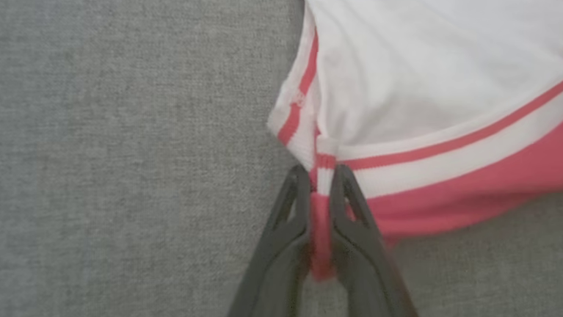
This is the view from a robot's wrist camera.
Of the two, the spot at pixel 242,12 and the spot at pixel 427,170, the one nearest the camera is the spot at pixel 427,170.
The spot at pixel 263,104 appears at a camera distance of 13.0 centimetres.
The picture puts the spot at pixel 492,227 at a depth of 13.2 centimetres.
